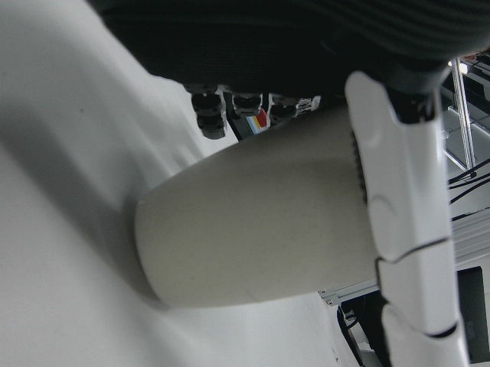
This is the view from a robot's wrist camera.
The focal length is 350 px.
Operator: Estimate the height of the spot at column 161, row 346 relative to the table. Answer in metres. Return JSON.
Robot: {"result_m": 0.000}
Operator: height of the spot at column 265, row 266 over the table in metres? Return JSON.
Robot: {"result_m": 0.058}
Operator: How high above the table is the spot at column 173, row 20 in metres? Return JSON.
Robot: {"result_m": 0.069}
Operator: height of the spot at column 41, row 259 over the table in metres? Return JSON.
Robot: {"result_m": 0.000}
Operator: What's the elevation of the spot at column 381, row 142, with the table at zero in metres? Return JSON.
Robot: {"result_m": 0.101}
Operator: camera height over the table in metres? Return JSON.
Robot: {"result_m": 0.087}
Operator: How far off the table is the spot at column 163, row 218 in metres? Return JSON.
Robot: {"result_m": 0.028}
